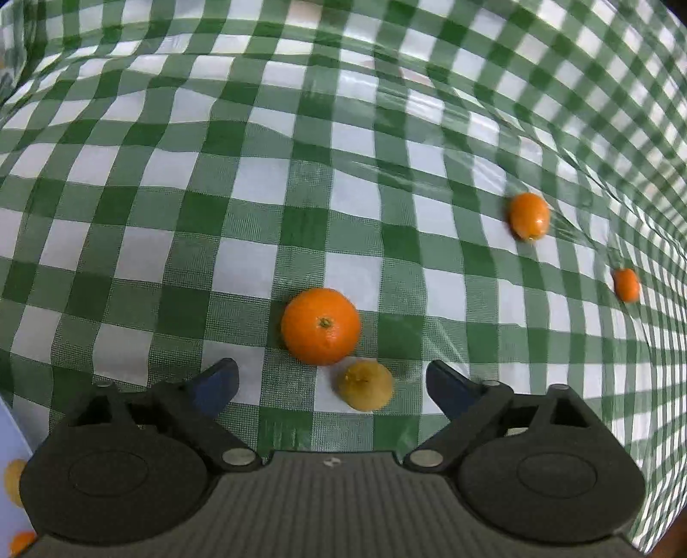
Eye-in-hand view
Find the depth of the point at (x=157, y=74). approx. 192 millimeters
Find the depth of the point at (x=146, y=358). approx. 142 millimeters
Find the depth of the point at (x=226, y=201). approx. 177 millimeters
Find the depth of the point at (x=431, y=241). approx. 204 millimeters
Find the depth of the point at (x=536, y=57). approx. 237 millimeters
